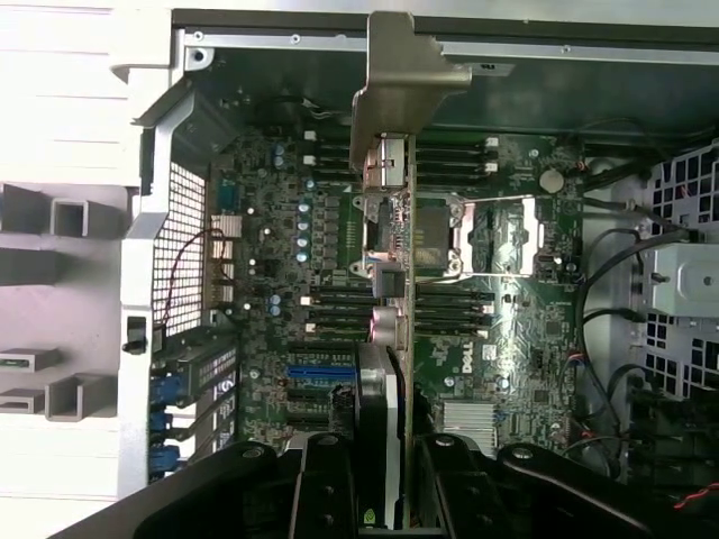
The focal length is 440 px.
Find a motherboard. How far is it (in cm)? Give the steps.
Location: (492, 235)
Edge pixels: (212, 282), (573, 293)
Apparent size = √((573 - 212)² + (293 - 282)²) = 361 px
Real size ≈ 29.8 cm
Distance from the camera = focal length × real size / apparent size = 440 × 29.8 / 361 = 36.3 cm
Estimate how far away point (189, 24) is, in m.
0.223
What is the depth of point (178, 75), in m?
0.226
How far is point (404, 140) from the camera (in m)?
0.133
